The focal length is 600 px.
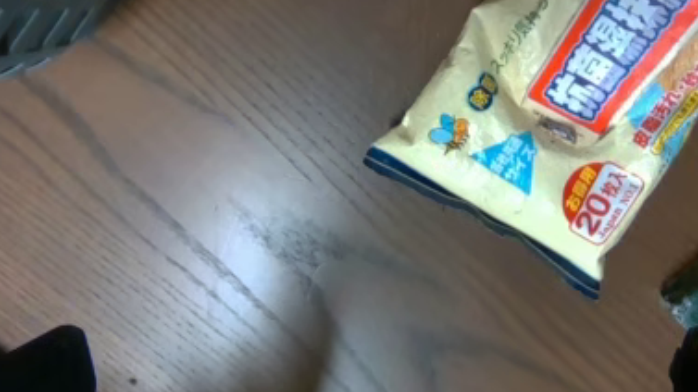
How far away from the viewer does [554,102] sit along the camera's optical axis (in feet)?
0.89

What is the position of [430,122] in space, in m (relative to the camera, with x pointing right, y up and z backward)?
(0.038, 0.034, -0.279)

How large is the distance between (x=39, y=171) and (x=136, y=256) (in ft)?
0.24

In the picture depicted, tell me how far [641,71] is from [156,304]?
28.6cm

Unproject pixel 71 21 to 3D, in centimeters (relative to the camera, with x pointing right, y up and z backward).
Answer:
(-12.6, 8.0, -27.2)

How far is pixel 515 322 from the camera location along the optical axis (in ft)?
1.09

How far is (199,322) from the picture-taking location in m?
0.36

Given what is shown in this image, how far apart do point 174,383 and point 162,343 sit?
1.04 inches

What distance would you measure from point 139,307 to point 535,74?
25.6 cm

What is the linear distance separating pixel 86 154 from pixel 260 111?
4.06 inches

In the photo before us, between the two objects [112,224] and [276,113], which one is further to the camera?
[112,224]

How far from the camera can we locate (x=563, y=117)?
27.3 centimetres

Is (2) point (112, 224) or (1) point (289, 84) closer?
(1) point (289, 84)

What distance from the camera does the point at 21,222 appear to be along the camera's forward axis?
0.36 meters

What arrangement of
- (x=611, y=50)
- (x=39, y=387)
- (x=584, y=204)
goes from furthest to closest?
(x=584, y=204) > (x=611, y=50) > (x=39, y=387)

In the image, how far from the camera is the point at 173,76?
0.32 m

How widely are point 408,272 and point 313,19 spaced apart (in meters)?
0.14

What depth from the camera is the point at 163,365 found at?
0.37 m

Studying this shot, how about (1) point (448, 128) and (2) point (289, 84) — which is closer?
(1) point (448, 128)

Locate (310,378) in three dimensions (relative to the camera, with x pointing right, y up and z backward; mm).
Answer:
(-22, -105, -356)

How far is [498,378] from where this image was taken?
0.34 meters

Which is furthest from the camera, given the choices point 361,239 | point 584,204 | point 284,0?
point 361,239

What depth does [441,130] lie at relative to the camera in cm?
27.8
